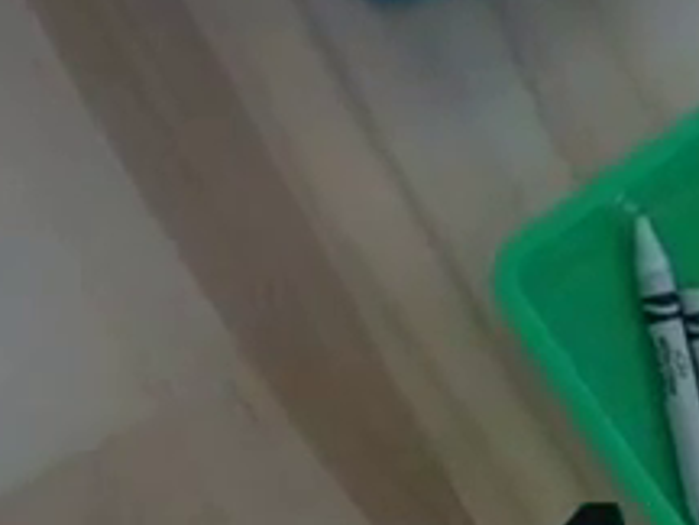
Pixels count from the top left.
The scene depth at the spot at pixel x=95, y=199 is 24 cm.
The scene depth at the spot at pixel x=121, y=348 is 23 cm.
The scene depth at the spot at pixel x=179, y=471 is 23 cm.
The scene depth at the spot at pixel x=341, y=510 is 23 cm.
The scene depth at the spot at pixel x=419, y=128 is 25 cm.
The scene depth at the spot at pixel x=551, y=69 is 25 cm.
The camera is separated from the spot at pixel x=415, y=325 by 24 cm.
